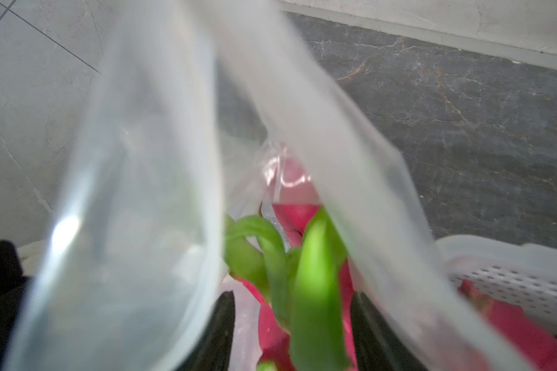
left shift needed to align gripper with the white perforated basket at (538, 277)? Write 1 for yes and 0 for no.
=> 0
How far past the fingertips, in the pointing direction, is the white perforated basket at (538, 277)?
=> About 0.039 m, forward only.
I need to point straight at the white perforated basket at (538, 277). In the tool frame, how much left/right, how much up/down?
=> It's 0.158 m right and 0.031 m down in the gripper's frame.
